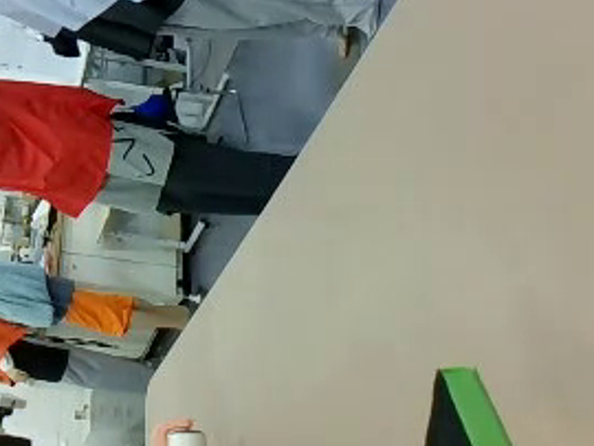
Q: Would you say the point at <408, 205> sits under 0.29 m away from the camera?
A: no
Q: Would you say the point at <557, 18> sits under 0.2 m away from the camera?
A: no
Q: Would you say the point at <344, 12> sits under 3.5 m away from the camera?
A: yes
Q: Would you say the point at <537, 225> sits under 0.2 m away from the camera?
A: no
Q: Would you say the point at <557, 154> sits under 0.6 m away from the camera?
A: yes
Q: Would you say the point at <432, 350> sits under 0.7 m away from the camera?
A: yes
